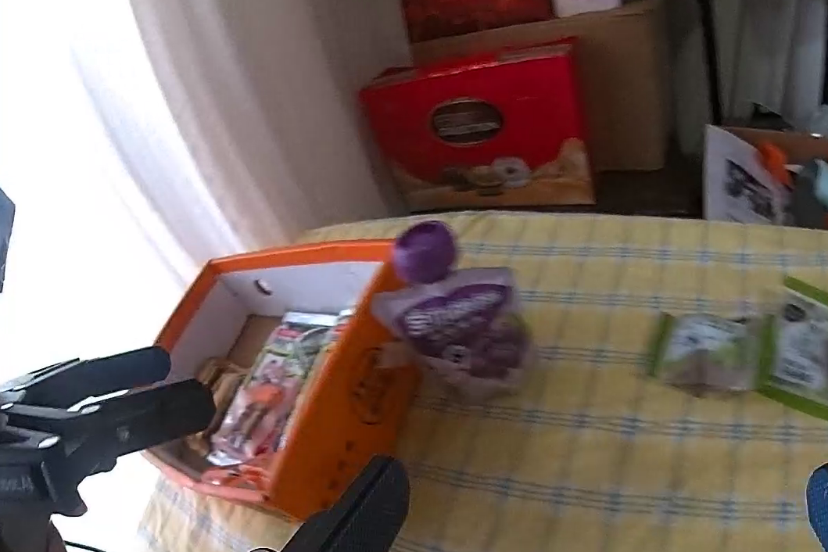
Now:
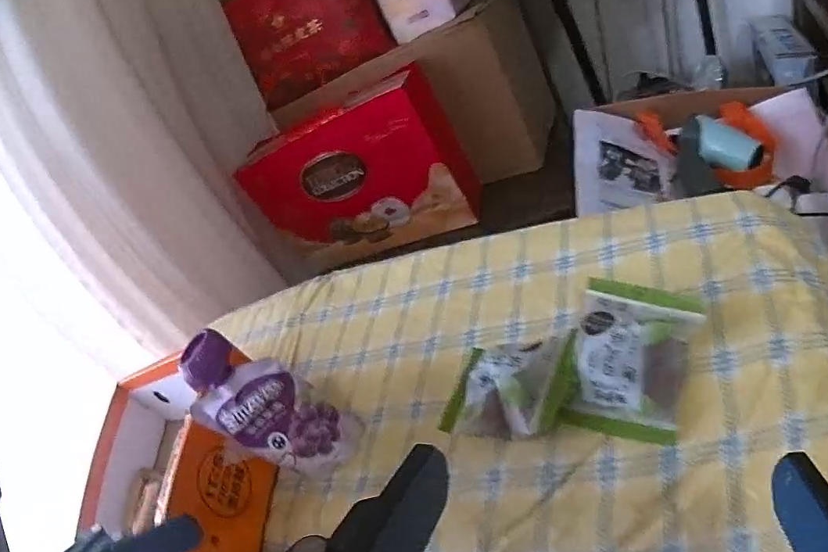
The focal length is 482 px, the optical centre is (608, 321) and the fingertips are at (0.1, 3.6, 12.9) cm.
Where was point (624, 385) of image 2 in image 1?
[813, 367]
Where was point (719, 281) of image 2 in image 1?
out of view
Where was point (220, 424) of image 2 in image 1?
[401, 324]
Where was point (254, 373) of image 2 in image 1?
[473, 279]
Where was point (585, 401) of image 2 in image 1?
[772, 375]
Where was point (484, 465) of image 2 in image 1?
[674, 415]
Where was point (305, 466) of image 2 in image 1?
[471, 387]
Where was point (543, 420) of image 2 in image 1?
[753, 382]
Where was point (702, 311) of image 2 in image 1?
out of view
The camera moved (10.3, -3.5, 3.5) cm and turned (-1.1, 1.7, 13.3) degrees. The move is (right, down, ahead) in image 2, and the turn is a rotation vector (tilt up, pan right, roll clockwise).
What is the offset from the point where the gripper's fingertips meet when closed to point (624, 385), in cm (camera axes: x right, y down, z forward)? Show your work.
Same point in image 1: (813, 367)
Lens distortion: too large to triangulate
Depth by eye ≈ 22.6 cm
Right of the camera = (x - centre x) × depth / focal length = (624 - 608) × 22.6 / 482 = 0.8 cm
Down from the camera = (y - centre y) × depth / focal length = (385 - 321) × 22.6 / 482 = 3.0 cm
Offset = (right, down, depth) - fingertips = (0.8, 3.0, 22.6) - (0.1, 3.6, 12.9) = (0.7, -0.6, 9.7) cm
Is that point where the fingertips would close? no
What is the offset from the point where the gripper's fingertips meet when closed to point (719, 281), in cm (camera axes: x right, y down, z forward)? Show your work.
Same point in image 1: out of view, so can't triangulate
Depth by eye ≈ 26.6 cm
Right of the camera = (x - centre x) × depth / focal length = (719 - 608) × 26.6 / 482 = 6.1 cm
Down from the camera = (y - centre y) × depth / focal length = (281 - 321) × 26.6 / 482 = -2.2 cm
Offset = (right, down, depth) - fingertips = (6.1, -2.2, 26.6) - (0.1, 3.6, 12.9) = (6.0, -5.8, 13.7) cm
Is that point where the fingertips would close? no
